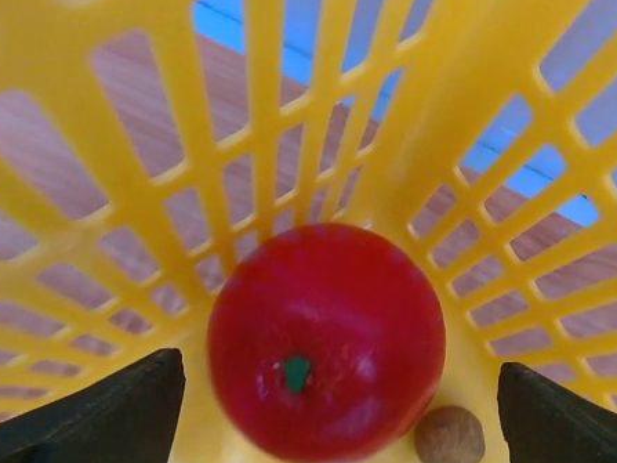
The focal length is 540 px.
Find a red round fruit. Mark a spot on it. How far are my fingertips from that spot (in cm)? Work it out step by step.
Where the fingertips would meet: at (338, 370), depth ~ 14.9 cm
Red round fruit: at (327, 333), depth ~ 14.8 cm
Ahead = object depth - fingertip depth = 14.8 - 14.9 = -0.1 cm
Right of the fingertips ~ -0.3 cm
Down from the fingertips ~ -1.0 cm
Distance = sqrt(ahead**2 + right**2 + down**2) = sqrt((-0.1)**2 + (-0.3)**2 + (-1.0)**2) = 1.0 cm
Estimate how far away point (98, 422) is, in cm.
9.9
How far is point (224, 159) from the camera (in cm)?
12.5
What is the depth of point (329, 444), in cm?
15.7
